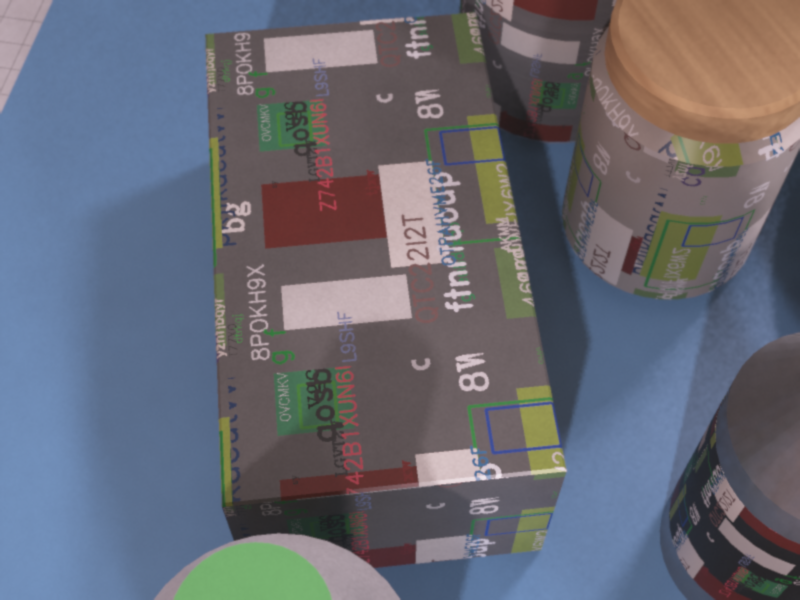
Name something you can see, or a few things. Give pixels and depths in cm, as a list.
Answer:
- jar (683, 141): 33.5 cm

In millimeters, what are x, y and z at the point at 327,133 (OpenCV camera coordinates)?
(-23, -52, 362)

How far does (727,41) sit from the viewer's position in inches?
13.13

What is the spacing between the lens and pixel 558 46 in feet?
1.289

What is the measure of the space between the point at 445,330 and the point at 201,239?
129 mm

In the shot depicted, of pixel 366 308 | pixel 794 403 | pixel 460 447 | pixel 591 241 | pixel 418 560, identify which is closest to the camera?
pixel 794 403

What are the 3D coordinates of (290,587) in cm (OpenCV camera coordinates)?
(-2.0, 5.2, 21.2)

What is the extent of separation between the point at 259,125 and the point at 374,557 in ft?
0.449

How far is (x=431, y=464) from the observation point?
30.5 cm

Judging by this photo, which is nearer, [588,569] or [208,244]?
[588,569]

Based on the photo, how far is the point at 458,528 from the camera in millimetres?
334

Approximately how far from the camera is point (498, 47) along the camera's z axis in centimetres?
40.6

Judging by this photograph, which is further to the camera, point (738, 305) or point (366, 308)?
point (738, 305)

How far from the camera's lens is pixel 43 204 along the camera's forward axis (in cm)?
42.7

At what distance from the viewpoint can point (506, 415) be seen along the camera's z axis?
1.026ft

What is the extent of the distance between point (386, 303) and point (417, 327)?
12 millimetres

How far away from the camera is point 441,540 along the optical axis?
341 millimetres

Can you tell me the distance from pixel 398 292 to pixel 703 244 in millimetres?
105
